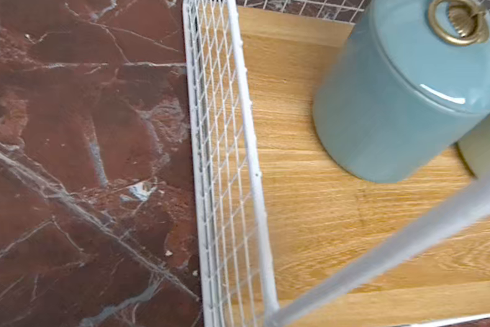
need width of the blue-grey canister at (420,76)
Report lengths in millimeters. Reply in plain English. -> The real-world width of the blue-grey canister at (420,76) is close to 68 millimetres.
